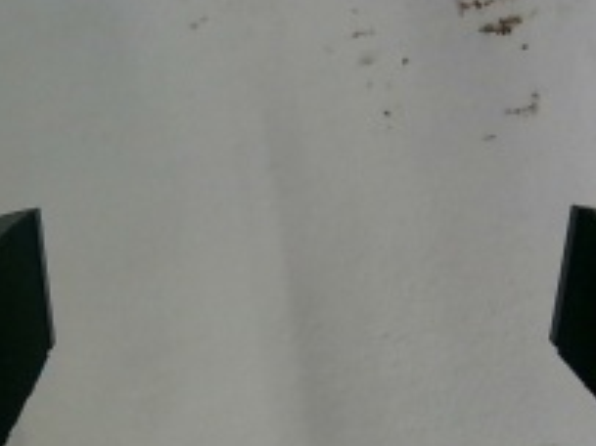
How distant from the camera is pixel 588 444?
272mm

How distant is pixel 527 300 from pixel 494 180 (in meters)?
0.050

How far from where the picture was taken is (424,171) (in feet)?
0.853

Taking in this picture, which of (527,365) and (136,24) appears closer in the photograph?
(136,24)

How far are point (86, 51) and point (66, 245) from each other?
0.079 m

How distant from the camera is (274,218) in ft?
0.844

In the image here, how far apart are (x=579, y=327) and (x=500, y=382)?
0.178 m

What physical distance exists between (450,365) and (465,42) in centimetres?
12.9

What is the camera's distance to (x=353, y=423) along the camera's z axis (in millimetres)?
265

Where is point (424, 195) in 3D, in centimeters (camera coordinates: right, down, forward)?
(5.0, -1.1, 26.1)

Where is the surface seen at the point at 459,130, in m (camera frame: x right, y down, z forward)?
(0.063, -0.037, 0.260)

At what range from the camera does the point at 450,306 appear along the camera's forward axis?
10.41 inches

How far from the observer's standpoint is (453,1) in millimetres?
256

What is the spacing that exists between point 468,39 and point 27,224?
20.9cm

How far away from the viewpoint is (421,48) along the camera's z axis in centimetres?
25.6

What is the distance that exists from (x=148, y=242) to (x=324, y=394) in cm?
9.4

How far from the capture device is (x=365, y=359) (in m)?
0.264

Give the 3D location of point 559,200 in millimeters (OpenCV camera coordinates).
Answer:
(103, -9, 265)

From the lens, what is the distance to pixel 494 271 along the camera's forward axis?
0.265 meters

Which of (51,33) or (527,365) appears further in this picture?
(527,365)
